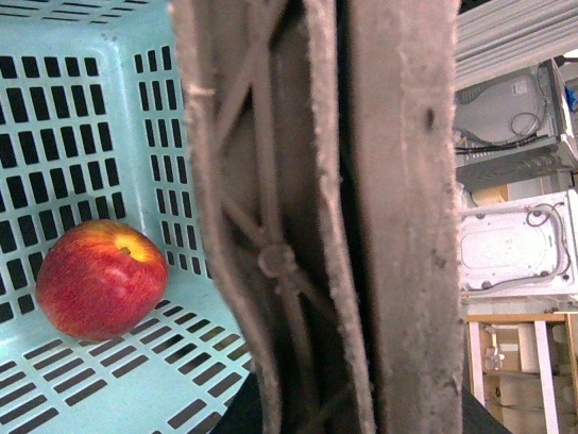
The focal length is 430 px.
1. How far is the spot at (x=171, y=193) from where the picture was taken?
31.7 cm
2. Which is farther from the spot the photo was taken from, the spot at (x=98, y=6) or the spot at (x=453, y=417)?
The spot at (x=98, y=6)
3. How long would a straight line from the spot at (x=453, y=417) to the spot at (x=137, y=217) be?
31.8 cm
